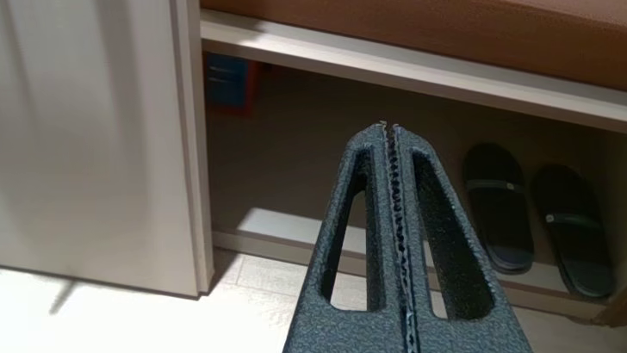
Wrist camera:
Which lies at the greater depth: the spot at pixel 27,81 or the spot at pixel 601,351? The spot at pixel 601,351.
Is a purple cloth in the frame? No.
I want to know how far the spot at pixel 518,77 is from the camera. Report lengths in centimeters. 65.0cm.
